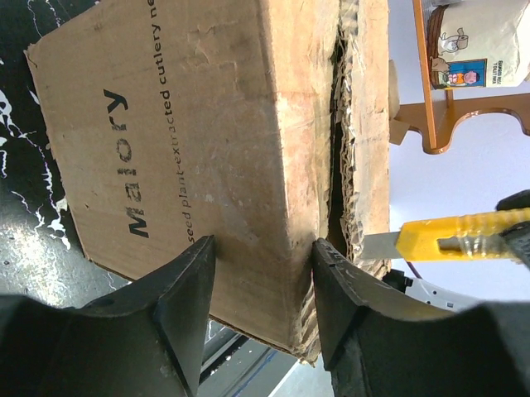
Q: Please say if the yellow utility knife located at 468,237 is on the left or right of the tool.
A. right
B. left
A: A
